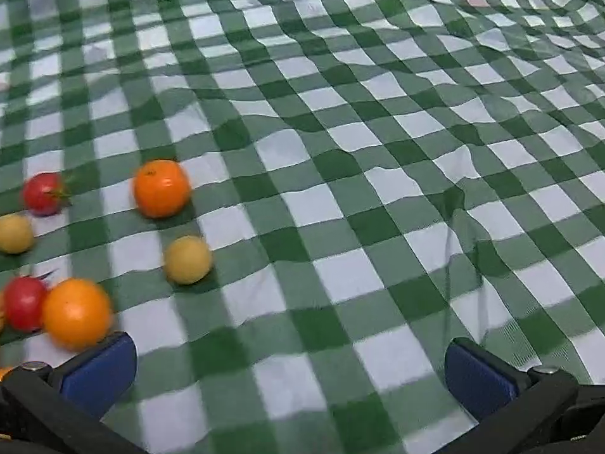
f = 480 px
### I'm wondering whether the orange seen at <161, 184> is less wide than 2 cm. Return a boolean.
False

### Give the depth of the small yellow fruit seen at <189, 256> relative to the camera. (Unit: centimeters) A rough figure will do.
26 cm

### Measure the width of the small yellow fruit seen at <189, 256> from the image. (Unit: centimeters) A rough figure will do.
3 cm

